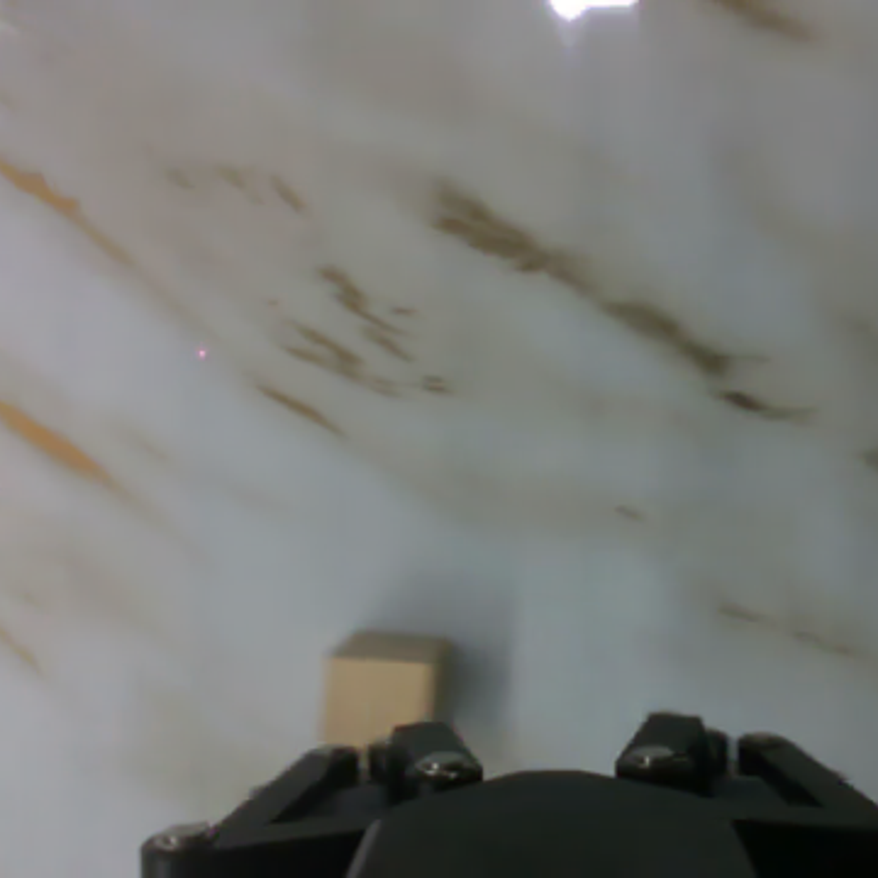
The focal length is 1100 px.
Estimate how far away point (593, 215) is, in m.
0.32
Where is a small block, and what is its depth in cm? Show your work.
Location: (384, 667)
Edges: (328, 684), (435, 695)
Size in pixels = √((435 - 328)² + (695 - 684)²) = 108 px
Real size ≈ 3.0 cm
Distance from the camera = focal length · real size / size in pixels = 1100 · 3.0 / 108 = 30.6 cm
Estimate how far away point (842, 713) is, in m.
0.33
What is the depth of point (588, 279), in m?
0.33
